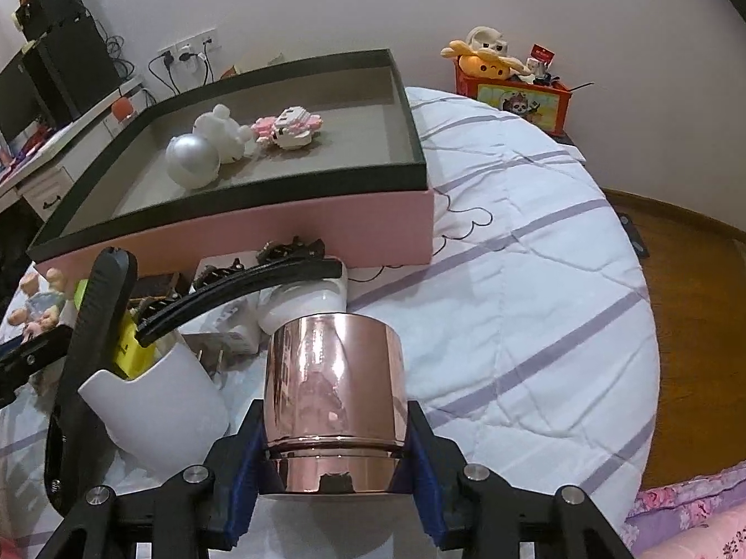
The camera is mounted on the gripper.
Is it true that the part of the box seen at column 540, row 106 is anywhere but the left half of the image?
yes
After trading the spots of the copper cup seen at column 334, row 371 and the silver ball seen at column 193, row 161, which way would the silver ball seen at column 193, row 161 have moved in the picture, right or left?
right
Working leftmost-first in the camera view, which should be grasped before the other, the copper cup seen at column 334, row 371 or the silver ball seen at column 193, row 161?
the silver ball
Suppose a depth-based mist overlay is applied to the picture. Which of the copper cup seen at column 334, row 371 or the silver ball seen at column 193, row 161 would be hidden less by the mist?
the copper cup
